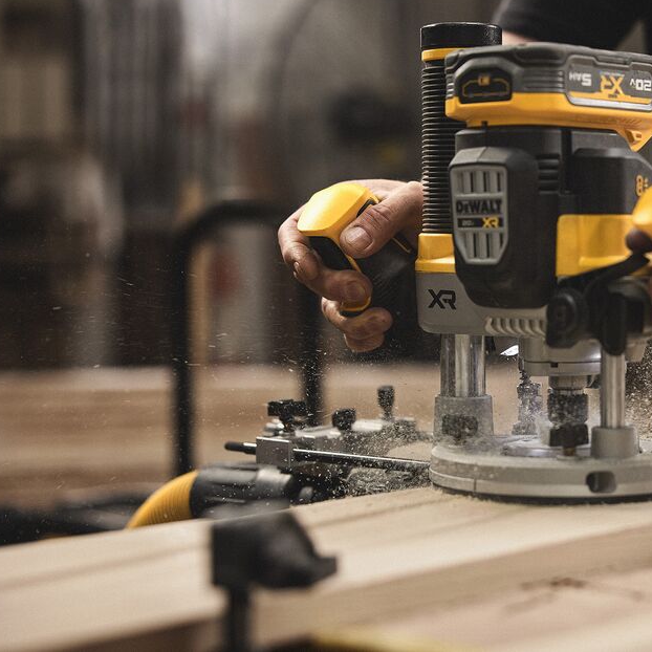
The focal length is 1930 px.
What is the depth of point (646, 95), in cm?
118.7
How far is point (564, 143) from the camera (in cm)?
115.2
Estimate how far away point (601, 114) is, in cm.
115.9
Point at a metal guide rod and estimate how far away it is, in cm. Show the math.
Position in the image: (612, 391)
Endpoints: (611, 354), (613, 428)
Size in pixels = √((613 - 611)² + (428 - 354)²) = 74 px
True size ≈ 4.5 cm
Distance = focal length · true size / size in pixels = 1930 · 4.5 / 74 = 117.4 cm
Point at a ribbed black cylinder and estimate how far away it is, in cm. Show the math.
Position in the image: (439, 120)
Endpoints: (429, 231), (454, 23)
Size in pixels = √((454 - 429)² + (231 - 23)²) = 209 px
True size ≈ 13.4 cm
Distance = focal length · true size / size in pixels = 1930 · 13.4 / 209 = 123.7 cm
